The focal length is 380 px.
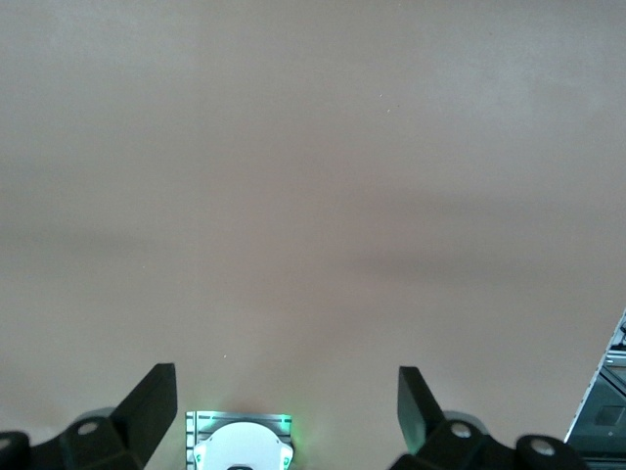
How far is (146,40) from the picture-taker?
1.585 feet

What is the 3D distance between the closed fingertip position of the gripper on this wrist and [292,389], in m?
0.576

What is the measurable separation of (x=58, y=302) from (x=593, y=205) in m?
0.876

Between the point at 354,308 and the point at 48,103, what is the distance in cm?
53.8

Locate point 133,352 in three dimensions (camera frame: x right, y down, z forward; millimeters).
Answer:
(-313, 198, 646)

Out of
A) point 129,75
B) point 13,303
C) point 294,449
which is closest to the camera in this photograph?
point 129,75

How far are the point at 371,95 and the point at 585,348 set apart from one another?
2.030 feet

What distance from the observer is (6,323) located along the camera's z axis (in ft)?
2.006

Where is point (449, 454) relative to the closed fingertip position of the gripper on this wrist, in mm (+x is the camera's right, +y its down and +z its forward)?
(45, -5, -69)

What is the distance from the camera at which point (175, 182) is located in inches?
21.62

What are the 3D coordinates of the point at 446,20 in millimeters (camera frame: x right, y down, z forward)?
(173, -286, 496)

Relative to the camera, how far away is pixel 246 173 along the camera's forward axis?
55.1cm

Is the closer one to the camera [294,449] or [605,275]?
[605,275]

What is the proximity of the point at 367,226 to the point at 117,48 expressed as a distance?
0.420m

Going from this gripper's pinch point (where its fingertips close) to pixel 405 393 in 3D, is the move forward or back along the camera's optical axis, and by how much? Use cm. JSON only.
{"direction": "back", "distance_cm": 2.9}

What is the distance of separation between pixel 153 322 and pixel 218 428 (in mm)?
254

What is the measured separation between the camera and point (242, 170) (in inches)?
21.63

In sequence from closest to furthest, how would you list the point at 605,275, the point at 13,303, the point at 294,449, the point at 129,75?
the point at 129,75 < the point at 13,303 < the point at 605,275 < the point at 294,449

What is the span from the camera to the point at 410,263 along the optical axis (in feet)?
2.033

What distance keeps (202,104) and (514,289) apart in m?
0.581

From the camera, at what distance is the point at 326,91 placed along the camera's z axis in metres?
0.519

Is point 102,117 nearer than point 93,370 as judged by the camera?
Yes

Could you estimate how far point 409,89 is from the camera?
0.525 m

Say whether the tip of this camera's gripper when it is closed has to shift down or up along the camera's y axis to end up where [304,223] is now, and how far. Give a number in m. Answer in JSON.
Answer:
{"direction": "up", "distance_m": 0.079}

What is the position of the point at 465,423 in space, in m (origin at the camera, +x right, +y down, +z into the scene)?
(0.043, 0.053, 0.107)

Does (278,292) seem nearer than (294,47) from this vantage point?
No

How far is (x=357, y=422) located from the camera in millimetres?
733
